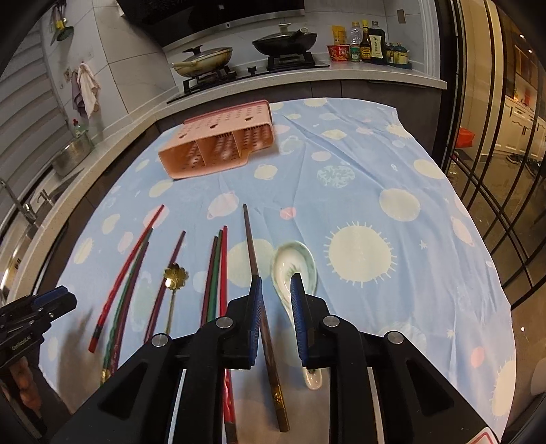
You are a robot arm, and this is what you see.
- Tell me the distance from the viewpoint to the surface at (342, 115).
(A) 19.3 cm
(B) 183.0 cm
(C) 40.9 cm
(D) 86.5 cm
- (C)
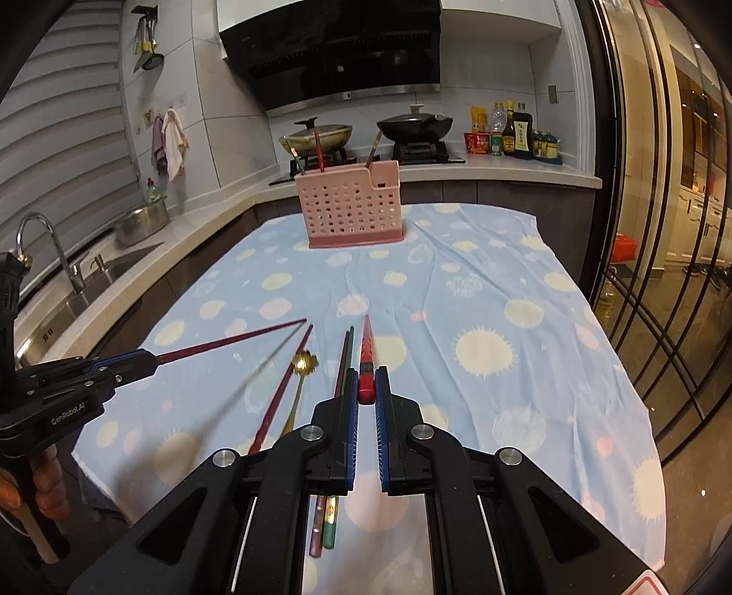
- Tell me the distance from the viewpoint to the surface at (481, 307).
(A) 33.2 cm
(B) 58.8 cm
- (A)
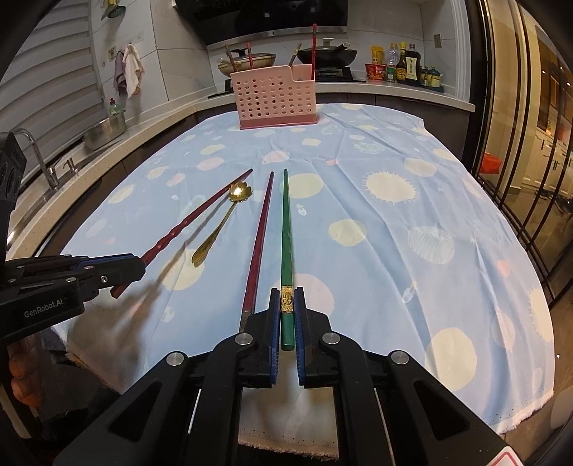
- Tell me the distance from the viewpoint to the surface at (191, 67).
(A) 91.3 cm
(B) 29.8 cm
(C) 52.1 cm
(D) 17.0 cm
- (A)
